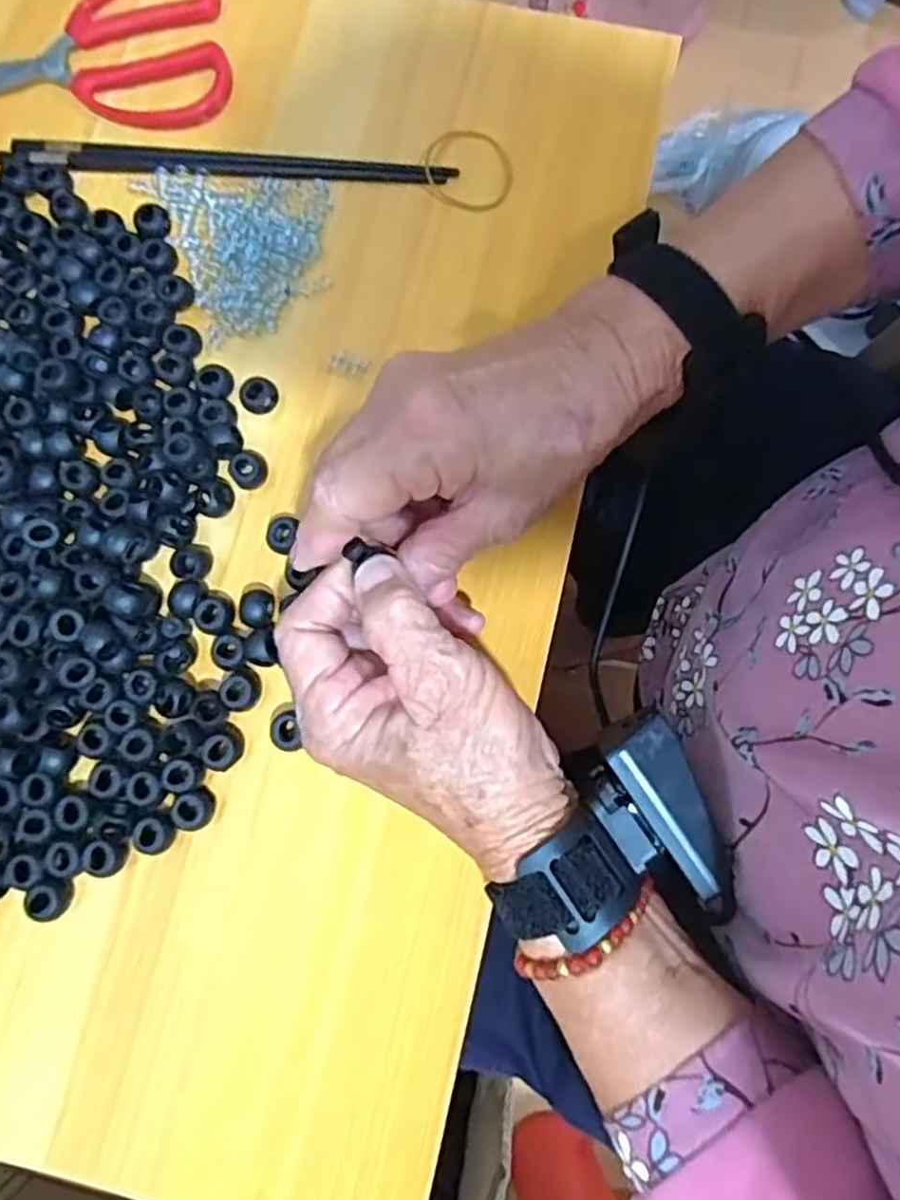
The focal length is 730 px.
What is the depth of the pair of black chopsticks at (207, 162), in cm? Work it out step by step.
Endpoints: (7, 154), (459, 173)
Physical span: about 23.8 cm
Span in pixels = sqrt((459 - 7)^2 + (173 - 154)^2) = 452 px
Distance = focal length * physical span / span in pixels = 730 * 23.8 / 452 = 38.4 cm
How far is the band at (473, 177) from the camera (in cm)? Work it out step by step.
Endpoints: (422, 163), (512, 164)
Physical span: about 4.7 cm
Span in pixels = sqrt((512 - 422)^2 + (164 - 163)^2) = 90 px
Distance = focal length * physical span / span in pixels = 730 * 4.7 / 90 = 38.1 cm
